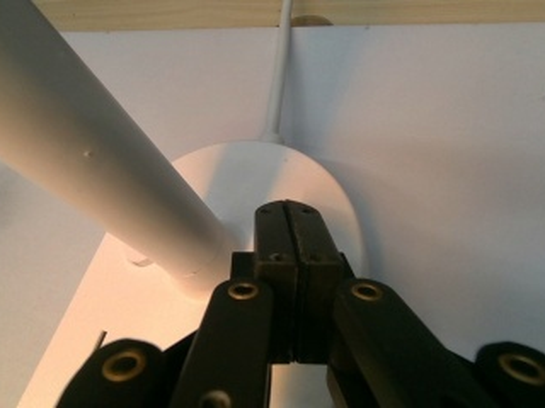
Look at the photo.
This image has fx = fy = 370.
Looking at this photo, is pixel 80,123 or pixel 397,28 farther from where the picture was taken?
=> pixel 397,28
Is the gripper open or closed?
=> The gripper is closed.
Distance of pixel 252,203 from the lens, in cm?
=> 12.9
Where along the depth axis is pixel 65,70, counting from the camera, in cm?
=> 5.6
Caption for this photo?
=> A black gripper hovers over the round base of a white object with a thick pole and a cord.
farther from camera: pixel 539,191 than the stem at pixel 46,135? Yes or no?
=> yes
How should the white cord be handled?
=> Gently, without pulling on it.
